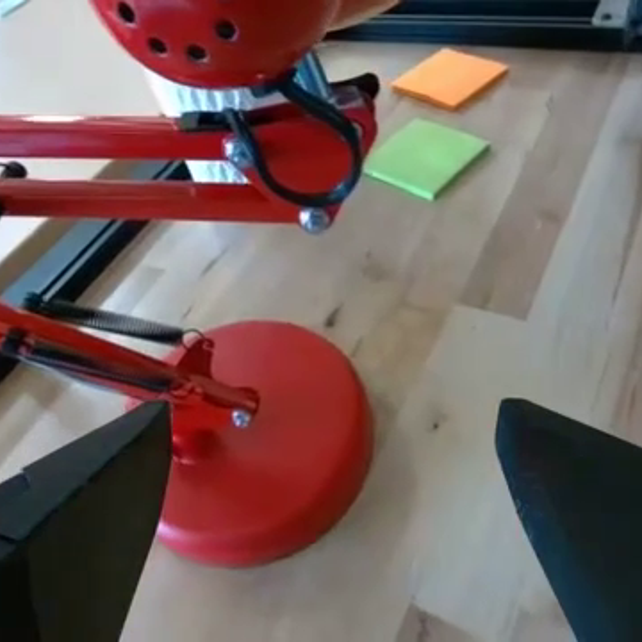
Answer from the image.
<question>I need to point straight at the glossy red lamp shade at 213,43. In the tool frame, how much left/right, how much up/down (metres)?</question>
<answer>left by 0.029 m and up by 0.071 m</answer>
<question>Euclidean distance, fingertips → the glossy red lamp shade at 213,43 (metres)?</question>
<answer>roughly 0.093 m</answer>
